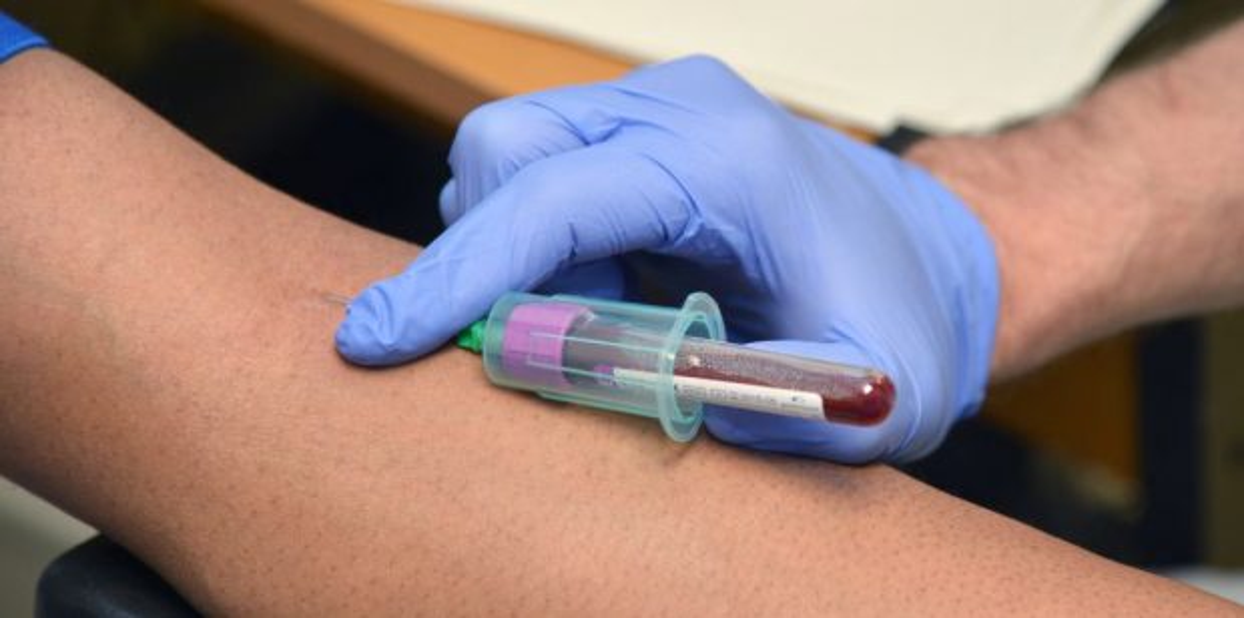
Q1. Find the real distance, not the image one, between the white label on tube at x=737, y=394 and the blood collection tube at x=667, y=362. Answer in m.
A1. Best guess: 0.017 m.

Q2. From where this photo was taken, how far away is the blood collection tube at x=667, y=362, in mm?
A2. Its depth is about 371 mm.

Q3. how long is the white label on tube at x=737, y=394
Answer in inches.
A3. around 1.6 in

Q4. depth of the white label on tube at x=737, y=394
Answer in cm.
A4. Its depth is about 36.2 cm.

